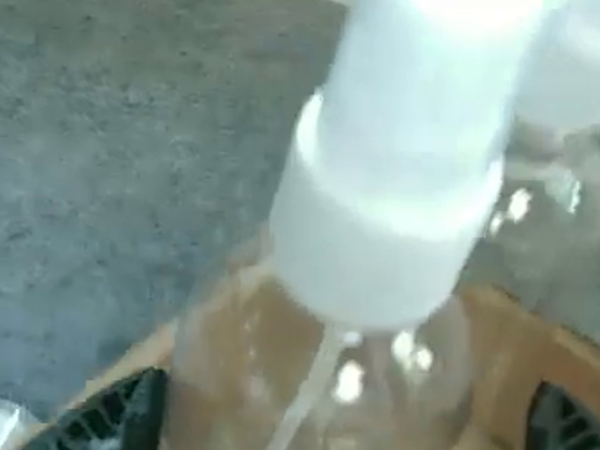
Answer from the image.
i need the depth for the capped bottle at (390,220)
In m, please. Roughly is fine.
About 0.08 m
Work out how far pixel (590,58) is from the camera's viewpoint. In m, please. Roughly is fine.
About 0.11 m
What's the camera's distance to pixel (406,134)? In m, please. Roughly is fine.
About 0.07 m
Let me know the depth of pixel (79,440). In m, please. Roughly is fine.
About 0.10 m
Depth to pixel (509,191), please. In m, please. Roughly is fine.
About 0.13 m
